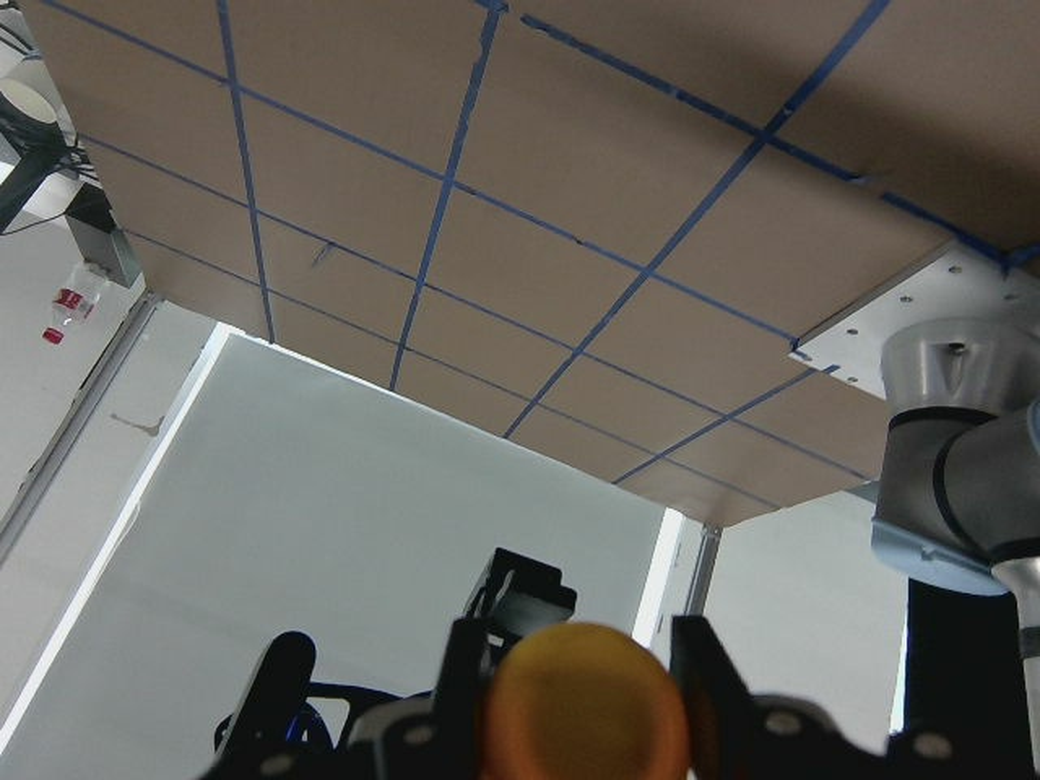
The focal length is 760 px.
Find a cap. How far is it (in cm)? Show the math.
Position in the image: (585, 707)
Endpoints: (486, 701), (681, 701)
Size in pixels = 681 − 486 = 195 px
Physical size ≈ 3.5 cm
Depth = focal length × physical size ÷ size in pixels = 760 × 3.5 ÷ 195 = 13.6 cm
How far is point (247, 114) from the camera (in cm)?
81.7
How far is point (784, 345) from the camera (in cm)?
88.3
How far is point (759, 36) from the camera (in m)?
0.539
